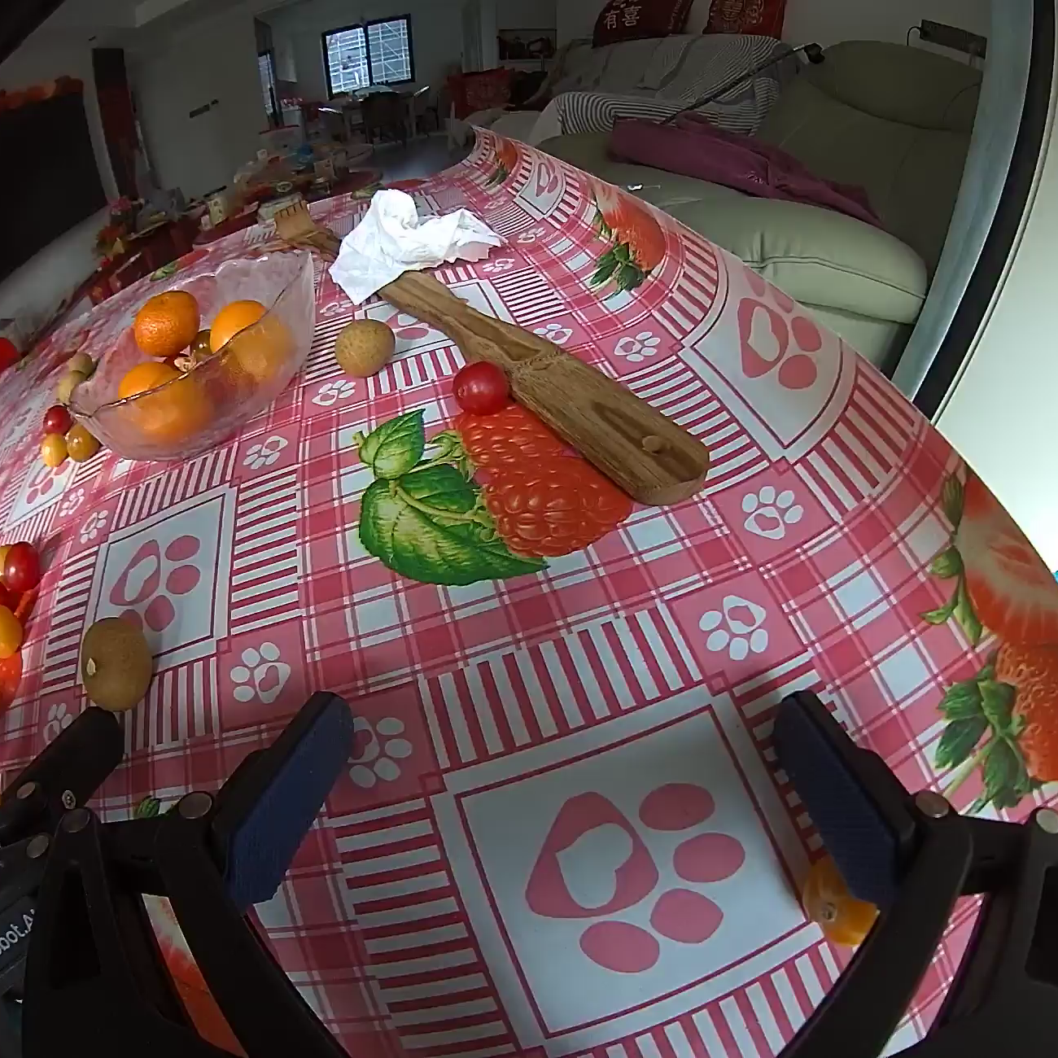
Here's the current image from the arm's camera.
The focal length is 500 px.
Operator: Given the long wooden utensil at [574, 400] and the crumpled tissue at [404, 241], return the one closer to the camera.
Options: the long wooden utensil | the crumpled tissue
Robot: the long wooden utensil
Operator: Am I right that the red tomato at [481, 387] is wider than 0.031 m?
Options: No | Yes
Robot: No
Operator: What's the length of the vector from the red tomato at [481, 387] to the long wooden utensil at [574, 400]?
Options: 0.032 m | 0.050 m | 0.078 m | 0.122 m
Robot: 0.032 m
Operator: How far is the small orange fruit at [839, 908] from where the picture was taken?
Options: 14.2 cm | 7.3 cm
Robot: 7.3 cm
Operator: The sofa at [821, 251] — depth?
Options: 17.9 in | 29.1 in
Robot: 17.9 in
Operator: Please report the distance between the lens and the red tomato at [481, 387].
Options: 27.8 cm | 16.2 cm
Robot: 16.2 cm
